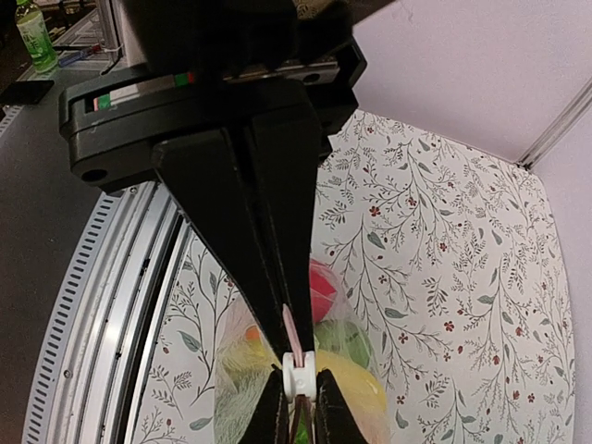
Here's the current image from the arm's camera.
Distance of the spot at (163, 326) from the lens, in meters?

0.345

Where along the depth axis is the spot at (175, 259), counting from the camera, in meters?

0.391

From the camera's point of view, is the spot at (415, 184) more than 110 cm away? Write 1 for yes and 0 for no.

0

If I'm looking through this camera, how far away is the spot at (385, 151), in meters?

0.545

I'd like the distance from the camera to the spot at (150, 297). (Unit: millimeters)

363

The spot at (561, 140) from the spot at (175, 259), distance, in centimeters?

83.2

